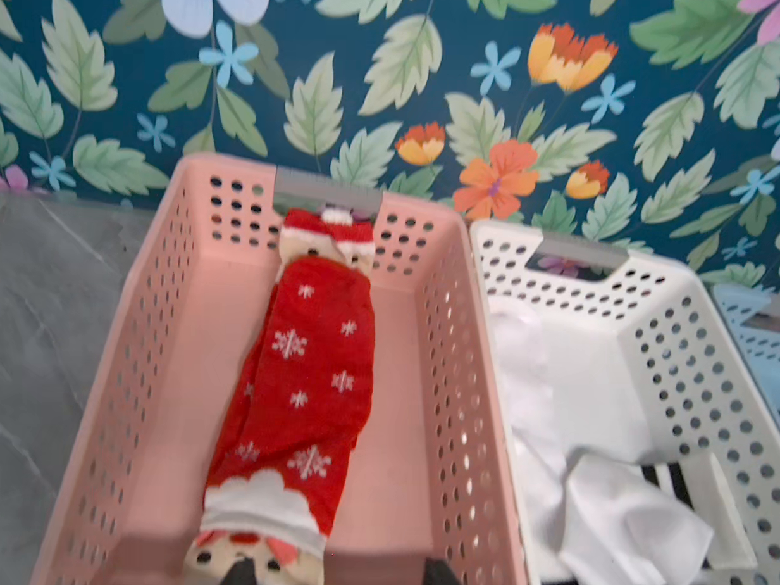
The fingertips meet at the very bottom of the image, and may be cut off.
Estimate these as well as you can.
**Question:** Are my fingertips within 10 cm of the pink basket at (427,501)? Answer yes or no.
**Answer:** No

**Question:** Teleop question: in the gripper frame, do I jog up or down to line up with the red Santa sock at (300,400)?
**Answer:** Down

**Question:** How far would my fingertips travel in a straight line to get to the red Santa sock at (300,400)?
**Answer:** ~19.3 cm

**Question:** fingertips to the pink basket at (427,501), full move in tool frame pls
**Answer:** Right by 5.6 cm / down by 13.7 cm / forward by 15.2 cm

